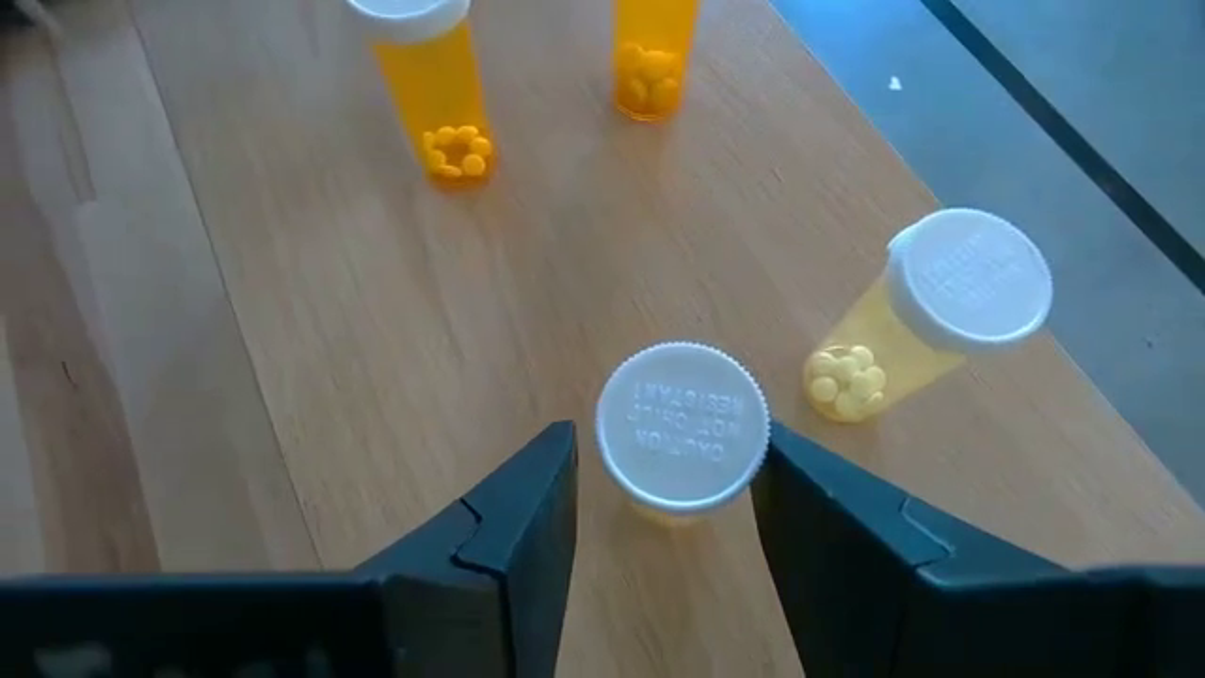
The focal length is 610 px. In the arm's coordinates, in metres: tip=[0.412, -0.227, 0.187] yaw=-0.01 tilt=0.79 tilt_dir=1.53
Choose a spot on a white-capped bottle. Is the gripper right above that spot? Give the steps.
White-capped bottle: at (682, 424)
Where the gripper would land: (673, 443)
Offset right in the image ≈ -0.001 m
Offset up in the image ≈ -0.003 m
Image right, in the arm's axes = (cos(yaw), sin(yaw)) = (cos(-0.01), sin(-0.01)) = (1.000, -0.010)
Image up, in the arm's axes = (-sin(yaw), cos(yaw)) = (0.010, 1.000)
Move = offset right · image right + offset up · image up = -0.001 · (1.000, -0.010) + (-0.003) · (0.010, 1.000) = (-0.001, -0.003) m
Goal = tip + move = (0.412, -0.227) + (-0.001, -0.003) = (0.411, -0.230) m
Length of the move = √((-0.001)² + (-0.003)²) = 0.003 m
Lined up (within 0.02 m)? 0.003 < 0.02, so yes
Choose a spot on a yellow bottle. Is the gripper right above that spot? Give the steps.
Yellow bottle: at (932, 311)
Where the gripper would land: (673, 443)
Offset right in the image ≈ 0.042 m
Offset up in the image ≈ 0.017 m
Image right, in the arm's axes = (cos(yaw), sin(yaw)) = (cos(-0.01), sin(-0.01)) = (1.000, -0.010)
Image up, in the arm's axes = (-sin(yaw), cos(yaw)) = (0.010, 1.000)
Move = offset right · image right + offset up · image up = 0.042 · (1.000, -0.010) + 0.017 · (0.010, 1.000) = (0.042, 0.017) m
Goal = tip + move = (0.412, -0.227) + (0.042, 0.017) = (0.454, -0.210) m
Length of the move = √(0.042² + 0.017²) = 0.045 m
Lined up (within 0.02 m)? 0.045 ≥ 0.02, so no
